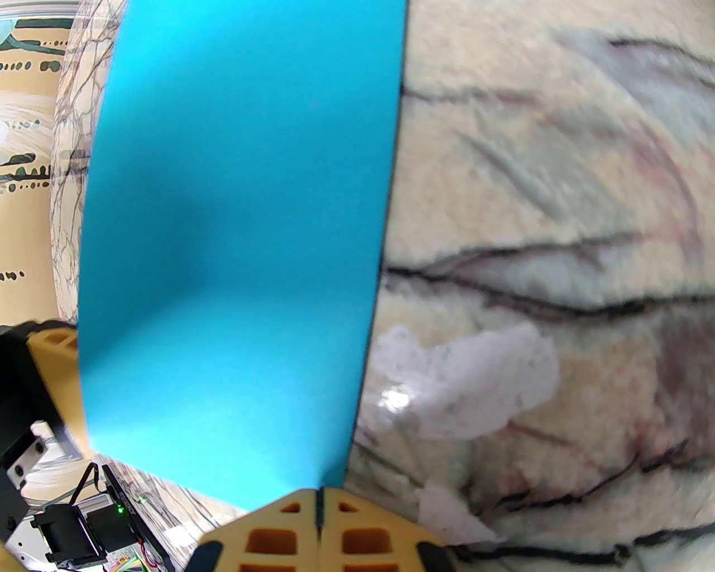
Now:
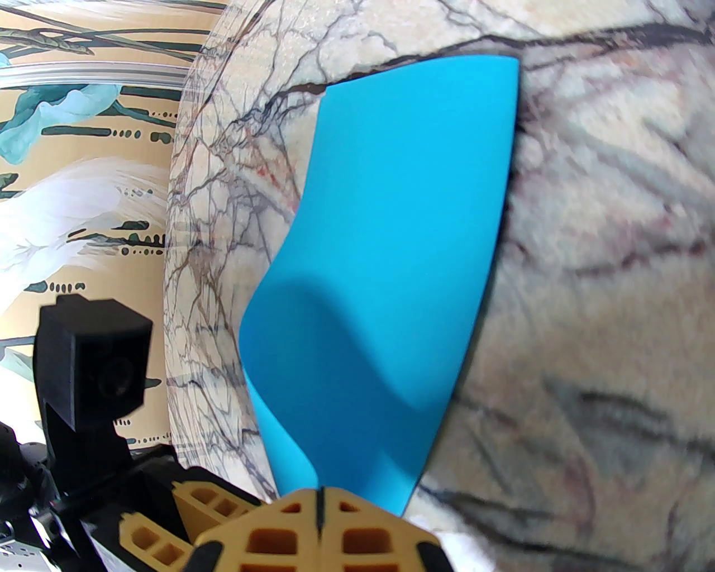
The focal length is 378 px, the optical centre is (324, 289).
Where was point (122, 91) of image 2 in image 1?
[16, 25]
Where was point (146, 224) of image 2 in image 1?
[33, 156]
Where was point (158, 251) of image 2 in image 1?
[45, 183]
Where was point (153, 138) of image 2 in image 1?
[42, 68]
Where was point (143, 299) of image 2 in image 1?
[30, 237]
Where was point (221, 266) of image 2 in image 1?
hidden
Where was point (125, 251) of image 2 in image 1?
[12, 188]
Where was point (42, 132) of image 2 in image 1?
out of view
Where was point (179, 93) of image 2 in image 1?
[70, 20]
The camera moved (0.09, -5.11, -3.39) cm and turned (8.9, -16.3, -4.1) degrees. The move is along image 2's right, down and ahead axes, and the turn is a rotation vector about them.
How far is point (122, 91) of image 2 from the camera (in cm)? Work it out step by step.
Same point in image 1: (16, 25)
Lens distortion: too large to triangulate
Estimated depth ≈ 54.0 cm
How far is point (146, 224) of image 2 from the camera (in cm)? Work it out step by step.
Same point in image 1: (33, 156)
Lens distortion: too large to triangulate
Estimated depth ≈ 61.1 cm
